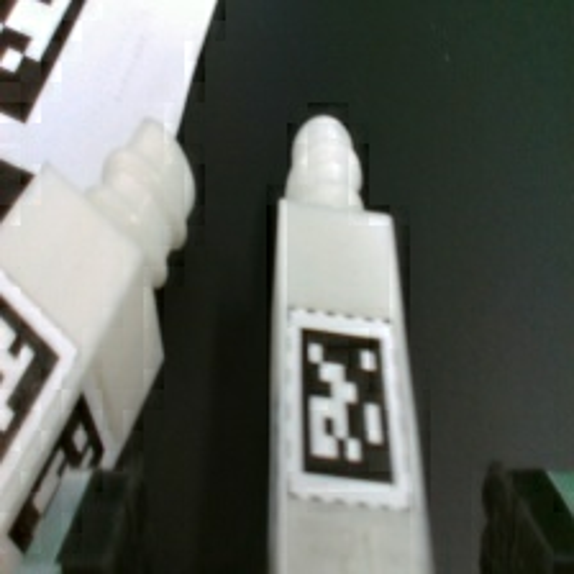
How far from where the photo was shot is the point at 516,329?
0.138 metres

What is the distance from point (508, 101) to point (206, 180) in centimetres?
13.2

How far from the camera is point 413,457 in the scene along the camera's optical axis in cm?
8.6

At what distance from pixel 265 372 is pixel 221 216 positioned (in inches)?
1.43

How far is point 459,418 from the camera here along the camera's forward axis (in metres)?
0.125

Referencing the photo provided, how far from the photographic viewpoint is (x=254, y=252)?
0.444ft

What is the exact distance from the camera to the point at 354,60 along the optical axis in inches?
6.84

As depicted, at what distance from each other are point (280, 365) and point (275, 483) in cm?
1.4

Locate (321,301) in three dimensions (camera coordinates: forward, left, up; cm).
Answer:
(9.6, -0.7, -0.3)

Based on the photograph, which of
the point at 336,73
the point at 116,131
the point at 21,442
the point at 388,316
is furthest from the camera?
the point at 336,73

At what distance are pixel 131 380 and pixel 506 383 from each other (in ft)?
0.372

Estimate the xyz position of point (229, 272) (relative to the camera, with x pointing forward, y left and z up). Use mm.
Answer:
(132, 20, 2)

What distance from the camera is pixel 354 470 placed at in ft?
0.273

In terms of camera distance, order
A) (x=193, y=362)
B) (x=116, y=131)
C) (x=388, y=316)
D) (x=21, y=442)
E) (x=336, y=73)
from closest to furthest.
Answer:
(x=21, y=442)
(x=388, y=316)
(x=193, y=362)
(x=116, y=131)
(x=336, y=73)

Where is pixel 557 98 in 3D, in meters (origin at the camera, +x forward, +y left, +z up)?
(0.182, -0.119, 0.046)

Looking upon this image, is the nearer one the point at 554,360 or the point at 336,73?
the point at 554,360

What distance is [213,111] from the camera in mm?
154

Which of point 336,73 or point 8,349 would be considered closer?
point 8,349

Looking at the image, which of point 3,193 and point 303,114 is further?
point 303,114

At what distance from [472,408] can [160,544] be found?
0.094 meters

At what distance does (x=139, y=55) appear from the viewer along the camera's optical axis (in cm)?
15.8

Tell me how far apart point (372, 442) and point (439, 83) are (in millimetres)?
121

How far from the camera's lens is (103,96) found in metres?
0.149
